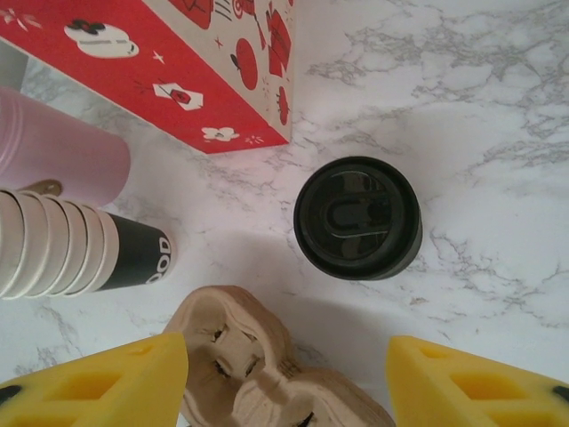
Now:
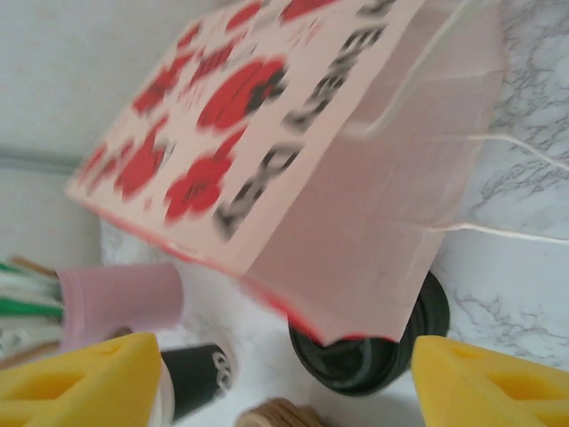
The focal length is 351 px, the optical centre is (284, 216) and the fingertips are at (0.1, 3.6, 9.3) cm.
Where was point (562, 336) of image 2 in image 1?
[506, 278]
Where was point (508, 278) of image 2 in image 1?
[480, 228]
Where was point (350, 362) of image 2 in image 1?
[365, 245]
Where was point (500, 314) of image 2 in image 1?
[463, 254]
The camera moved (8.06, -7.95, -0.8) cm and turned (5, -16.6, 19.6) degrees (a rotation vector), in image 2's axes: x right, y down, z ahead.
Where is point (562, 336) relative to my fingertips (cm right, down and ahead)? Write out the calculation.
Match in image 1: (506, 278)
Lens distortion: small
Without the rotation = (506, 278) rotated by (-5, 16.6, -19.6) degrees = (707, 209)
Shift in x = 707 - 562 = 145 px
Pixels from centre = 707 - 284 = 423 px
Depth = (focal length * move right - pixels from centre * move ahead) / shift = (351 * 8.06 - 423 * (-0.8)) / 145 = (2829.06 - (-338.4)) / 145 = 3167.46 / 145 = 21.8 cm
Right of the camera: about 17.5 cm
Down from the camera: about 7.6 cm
From the fingertips = (right, down, depth) - fingertips = (17.5, 7.6, 21.8) - (0.1, 3.6, 9.3) = (17.4, 4.0, 12.5) cm
Would the fingertips close on that exact spot? no
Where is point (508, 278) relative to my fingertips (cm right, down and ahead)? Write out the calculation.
Match in image 1: (480, 228)
Lens distortion: small
Without the rotation = (480, 228) rotated by (-5, 16.6, -19.6) degrees = (638, 162)
Shift in x = 638 - 508 = 130 px
Pixels from centre = 638 - 284 = 354 px
Depth = (focal length * move right - pixels from centre * move ahead) / shift = (351 * 8.06 - 354 * (-0.8)) / 130 = (2829.06 - (-283.2)) / 130 = 3112.26 / 130 = 23.9 cm
Right of the camera: about 15.4 cm
Down from the camera: about 4.3 cm
From the fingertips = (right, down, depth) - fingertips = (15.4, 4.3, 23.9) - (0.1, 3.6, 9.3) = (15.3, 0.7, 14.6) cm
Would the fingertips close on that exact spot? no
